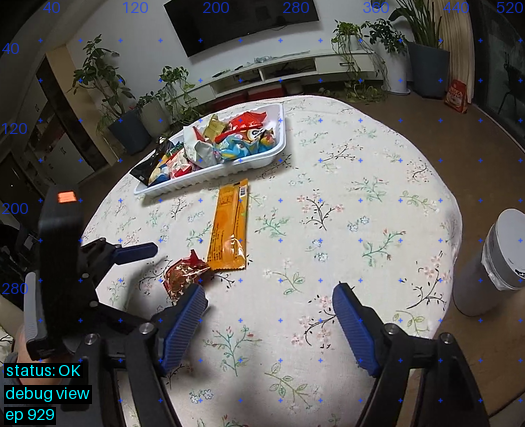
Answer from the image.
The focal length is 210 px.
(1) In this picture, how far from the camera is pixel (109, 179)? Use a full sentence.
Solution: Measured from the camera, pixel (109, 179) is 210.7 centimeters away.
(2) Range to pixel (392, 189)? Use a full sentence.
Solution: The estimated depth of pixel (392, 189) from the camera is 20.1 centimeters.
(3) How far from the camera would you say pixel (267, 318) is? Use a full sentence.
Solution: Pixel (267, 318) is at a depth of 15.6 centimeters.
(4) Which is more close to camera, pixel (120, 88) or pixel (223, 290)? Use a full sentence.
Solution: Of pixel (120, 88) and pixel (223, 290), the camera is closer to pixel (223, 290).
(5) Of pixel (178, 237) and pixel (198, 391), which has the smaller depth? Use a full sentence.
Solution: Out of pixel (178, 237) and pixel (198, 391), closest to the camera is pixel (198, 391).
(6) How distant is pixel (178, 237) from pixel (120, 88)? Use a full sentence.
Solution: Going straight from pixel (120, 88) to pixel (178, 237) covers 262.8 centimeters.
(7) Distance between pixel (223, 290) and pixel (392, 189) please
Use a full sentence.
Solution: The vector from pixel (223, 290) to pixel (392, 189) has a length of 20.5 centimeters.
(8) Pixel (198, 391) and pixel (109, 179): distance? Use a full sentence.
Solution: The straight-line distance between pixel (198, 391) and pixel (109, 179) is 277.0 centimeters.
